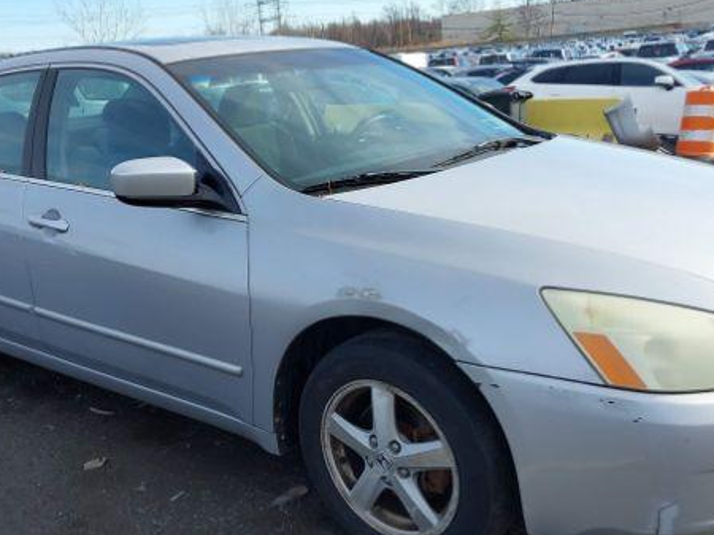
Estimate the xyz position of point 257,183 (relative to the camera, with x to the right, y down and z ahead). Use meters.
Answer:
(-0.33, -0.28, 2.75)

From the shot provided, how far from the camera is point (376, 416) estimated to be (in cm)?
251

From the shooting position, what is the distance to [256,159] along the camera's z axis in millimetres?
2827

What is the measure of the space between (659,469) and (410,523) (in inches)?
34.5

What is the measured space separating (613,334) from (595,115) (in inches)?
450

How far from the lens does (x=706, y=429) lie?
199 centimetres

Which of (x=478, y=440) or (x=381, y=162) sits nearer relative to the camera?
(x=478, y=440)

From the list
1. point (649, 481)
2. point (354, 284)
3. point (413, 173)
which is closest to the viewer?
point (649, 481)

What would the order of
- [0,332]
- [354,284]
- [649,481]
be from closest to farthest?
1. [649,481]
2. [354,284]
3. [0,332]

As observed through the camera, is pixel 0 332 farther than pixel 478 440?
Yes

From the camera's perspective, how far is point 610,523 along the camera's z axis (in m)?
2.16

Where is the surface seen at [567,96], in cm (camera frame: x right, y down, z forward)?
(352, -288, 1407)

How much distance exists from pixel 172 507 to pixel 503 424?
4.89 ft

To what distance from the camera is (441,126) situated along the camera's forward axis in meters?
3.47

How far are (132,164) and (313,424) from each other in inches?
41.6

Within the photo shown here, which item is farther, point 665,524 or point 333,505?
point 333,505

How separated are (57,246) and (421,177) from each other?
4.96 ft

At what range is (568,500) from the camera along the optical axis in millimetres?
2171

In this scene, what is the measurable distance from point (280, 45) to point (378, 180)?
46.9 inches

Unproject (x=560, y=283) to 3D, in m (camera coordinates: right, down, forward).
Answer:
(0.53, 0.04, 2.17)

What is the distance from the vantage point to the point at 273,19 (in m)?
79.9

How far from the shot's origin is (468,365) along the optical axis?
87.0 inches

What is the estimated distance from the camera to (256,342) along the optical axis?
2.70m
